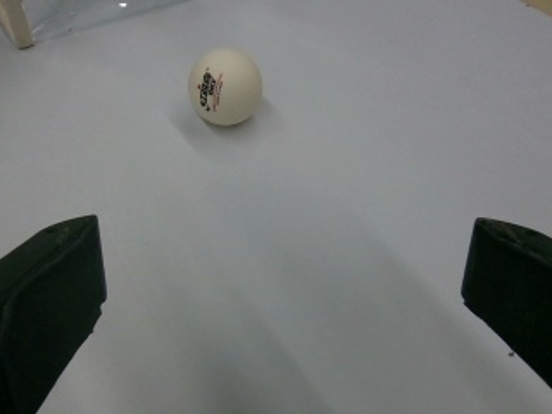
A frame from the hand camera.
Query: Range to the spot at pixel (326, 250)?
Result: 17.6 cm
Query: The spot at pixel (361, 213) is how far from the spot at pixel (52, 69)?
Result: 20.2 cm
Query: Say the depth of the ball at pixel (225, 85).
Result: 18.3 cm
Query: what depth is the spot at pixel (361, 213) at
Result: 19.1 cm
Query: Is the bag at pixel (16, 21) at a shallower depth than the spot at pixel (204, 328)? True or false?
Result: False
